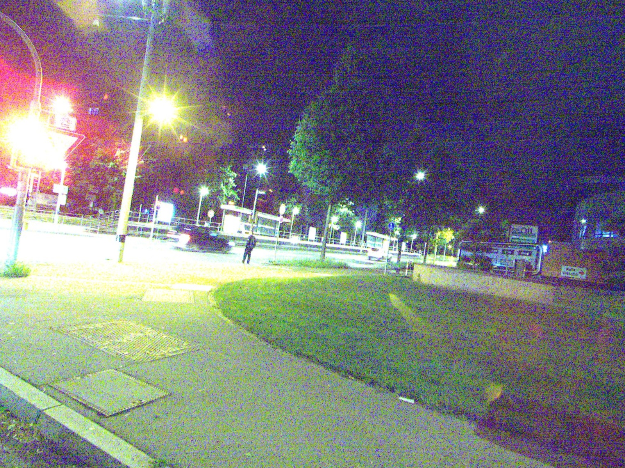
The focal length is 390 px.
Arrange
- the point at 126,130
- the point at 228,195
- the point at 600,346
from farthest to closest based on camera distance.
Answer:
1. the point at 228,195
2. the point at 126,130
3. the point at 600,346

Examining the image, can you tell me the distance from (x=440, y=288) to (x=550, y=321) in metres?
1.97

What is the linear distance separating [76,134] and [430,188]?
29792 mm

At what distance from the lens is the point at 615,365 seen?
15.3 ft

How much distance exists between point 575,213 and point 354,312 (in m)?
62.4

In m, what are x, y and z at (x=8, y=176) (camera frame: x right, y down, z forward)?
(-33.98, -6.16, 43.50)

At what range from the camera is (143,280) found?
9693mm

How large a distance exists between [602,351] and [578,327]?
843 mm

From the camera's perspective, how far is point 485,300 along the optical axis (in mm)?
6722

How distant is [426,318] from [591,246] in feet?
178

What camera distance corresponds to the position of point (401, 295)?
7.06m

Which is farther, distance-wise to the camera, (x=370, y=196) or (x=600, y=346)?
(x=370, y=196)

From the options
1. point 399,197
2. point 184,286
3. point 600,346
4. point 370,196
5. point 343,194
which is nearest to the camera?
point 600,346

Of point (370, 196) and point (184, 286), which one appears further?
point (370, 196)

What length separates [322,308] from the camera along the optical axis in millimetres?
6610

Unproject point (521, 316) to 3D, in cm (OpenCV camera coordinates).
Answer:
(333, 126, 609)

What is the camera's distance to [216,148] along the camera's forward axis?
5753 centimetres

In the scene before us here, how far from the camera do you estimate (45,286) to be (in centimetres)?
744

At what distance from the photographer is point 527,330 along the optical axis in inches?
219

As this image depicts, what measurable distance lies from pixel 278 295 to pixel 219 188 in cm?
5292

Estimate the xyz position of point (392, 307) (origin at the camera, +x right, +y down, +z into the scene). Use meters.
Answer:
(1.35, 1.19, 6.43)

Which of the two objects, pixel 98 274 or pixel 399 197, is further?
pixel 399 197

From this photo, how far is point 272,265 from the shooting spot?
70.2ft
